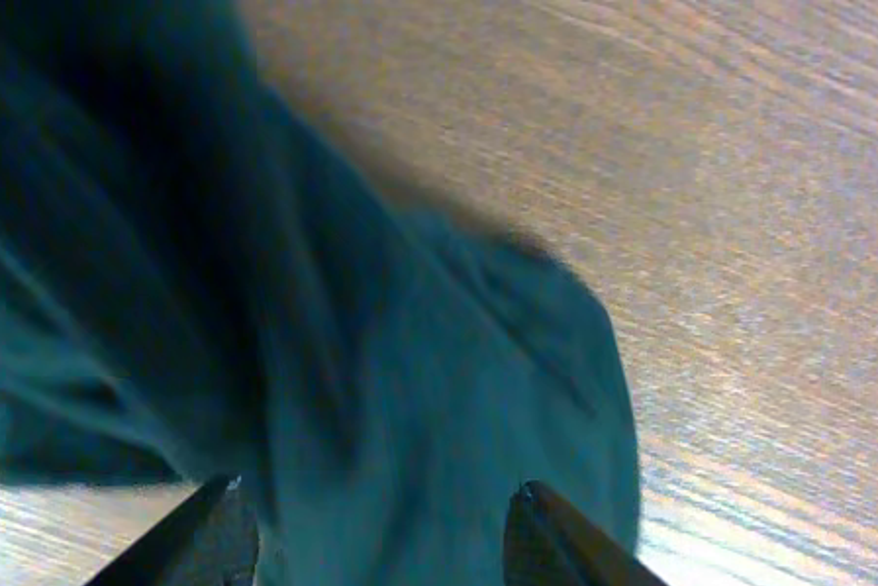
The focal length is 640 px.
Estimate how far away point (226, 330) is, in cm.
21.2
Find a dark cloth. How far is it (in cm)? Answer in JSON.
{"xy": [53, 196], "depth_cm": 20.3}
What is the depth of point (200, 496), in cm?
8.7
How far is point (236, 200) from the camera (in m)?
0.21
